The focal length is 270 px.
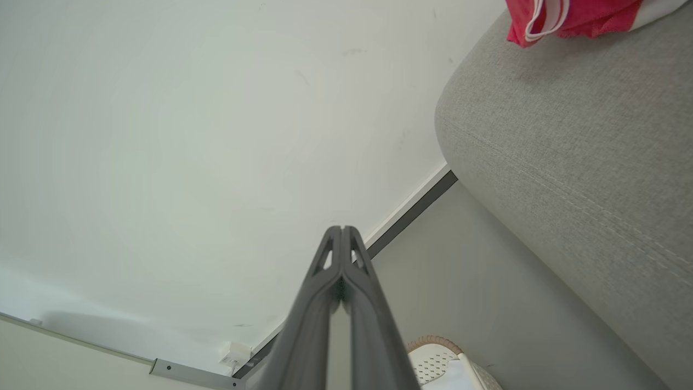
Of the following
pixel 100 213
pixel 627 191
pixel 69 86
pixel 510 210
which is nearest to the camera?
pixel 627 191

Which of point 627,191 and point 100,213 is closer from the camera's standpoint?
point 627,191

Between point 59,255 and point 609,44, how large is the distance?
3.796 feet

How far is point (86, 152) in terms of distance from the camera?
0.59 metres

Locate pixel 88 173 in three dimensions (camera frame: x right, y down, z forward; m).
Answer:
(-0.608, -0.053, 0.607)

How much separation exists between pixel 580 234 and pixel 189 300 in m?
0.99

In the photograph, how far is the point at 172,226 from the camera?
70.1 cm

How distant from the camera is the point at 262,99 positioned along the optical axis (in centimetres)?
58.8

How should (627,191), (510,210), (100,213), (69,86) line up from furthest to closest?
(100,213) > (69,86) > (510,210) > (627,191)

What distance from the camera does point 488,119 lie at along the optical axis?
28.6 cm

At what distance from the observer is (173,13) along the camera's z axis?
1.635ft

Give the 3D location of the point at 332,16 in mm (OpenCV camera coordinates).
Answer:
(-27, -342, 534)

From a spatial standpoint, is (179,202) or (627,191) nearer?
(627,191)

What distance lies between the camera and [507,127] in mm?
258

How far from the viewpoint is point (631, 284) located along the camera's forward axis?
0.507 ft

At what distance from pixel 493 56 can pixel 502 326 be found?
1.441 feet

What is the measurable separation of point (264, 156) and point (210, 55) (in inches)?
8.87

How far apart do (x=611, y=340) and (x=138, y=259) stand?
1051 mm

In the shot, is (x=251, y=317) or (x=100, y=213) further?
(x=251, y=317)

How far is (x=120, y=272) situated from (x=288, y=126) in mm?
670

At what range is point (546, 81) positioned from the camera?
232 mm

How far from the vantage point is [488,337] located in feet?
1.53

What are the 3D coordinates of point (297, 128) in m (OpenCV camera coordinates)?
(-0.112, -0.151, 0.627)
